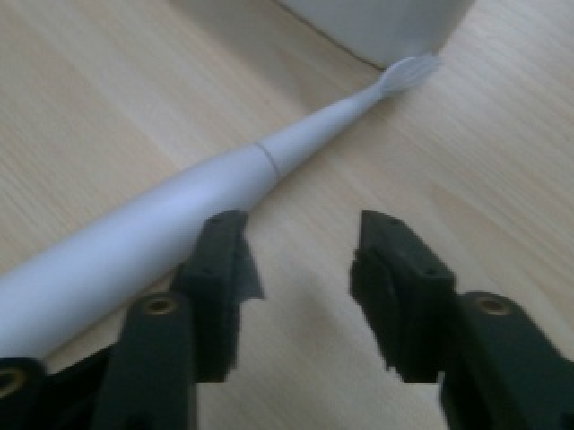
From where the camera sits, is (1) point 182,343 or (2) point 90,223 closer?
(1) point 182,343

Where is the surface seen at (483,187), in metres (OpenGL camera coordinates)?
(0.077, 0.011, -0.157)

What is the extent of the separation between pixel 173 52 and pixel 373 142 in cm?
8.8

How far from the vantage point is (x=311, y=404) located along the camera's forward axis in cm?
11.7

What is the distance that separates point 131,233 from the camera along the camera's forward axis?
0.110 meters

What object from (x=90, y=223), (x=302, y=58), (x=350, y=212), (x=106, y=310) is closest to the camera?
(x=106, y=310)

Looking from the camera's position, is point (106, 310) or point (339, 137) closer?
point (106, 310)

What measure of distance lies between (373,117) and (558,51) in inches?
4.30

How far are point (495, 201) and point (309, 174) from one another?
0.244ft

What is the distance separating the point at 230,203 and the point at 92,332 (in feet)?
0.160

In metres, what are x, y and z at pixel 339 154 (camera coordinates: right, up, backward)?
(0.020, 0.023, -0.150)

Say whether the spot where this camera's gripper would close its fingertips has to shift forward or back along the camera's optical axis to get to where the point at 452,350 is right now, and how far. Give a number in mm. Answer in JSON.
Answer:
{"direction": "back", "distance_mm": 43}

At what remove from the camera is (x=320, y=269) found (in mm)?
132

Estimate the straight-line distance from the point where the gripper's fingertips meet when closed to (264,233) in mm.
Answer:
23

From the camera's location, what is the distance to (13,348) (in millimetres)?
81

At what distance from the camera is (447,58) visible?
0.586ft

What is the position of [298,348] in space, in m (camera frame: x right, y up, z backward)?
(0.003, -0.042, -0.122)

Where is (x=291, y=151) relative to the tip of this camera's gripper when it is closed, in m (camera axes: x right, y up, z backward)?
(-0.001, 0.028, -0.022)

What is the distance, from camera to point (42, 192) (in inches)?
4.88

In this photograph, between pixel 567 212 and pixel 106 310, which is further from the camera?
pixel 567 212

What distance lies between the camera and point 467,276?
142 mm

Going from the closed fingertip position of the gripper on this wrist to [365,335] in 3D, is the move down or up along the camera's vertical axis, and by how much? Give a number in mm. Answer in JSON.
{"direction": "down", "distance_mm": 33}

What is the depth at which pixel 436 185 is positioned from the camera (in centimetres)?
15.3

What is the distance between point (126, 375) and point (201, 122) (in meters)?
0.109

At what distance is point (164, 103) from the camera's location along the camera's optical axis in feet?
0.474

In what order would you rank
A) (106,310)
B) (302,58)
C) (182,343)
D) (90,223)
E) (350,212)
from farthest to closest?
1. (302,58)
2. (350,212)
3. (90,223)
4. (106,310)
5. (182,343)

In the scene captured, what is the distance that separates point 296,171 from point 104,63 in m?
0.085
